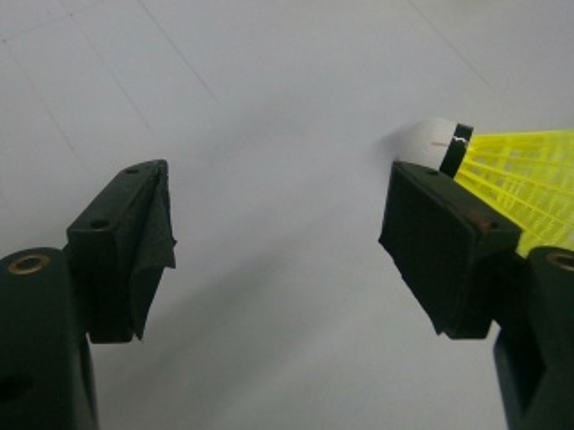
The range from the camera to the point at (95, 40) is 16 cm.
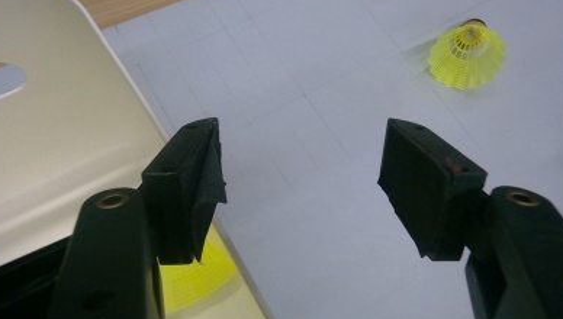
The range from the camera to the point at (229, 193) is 26 cm.
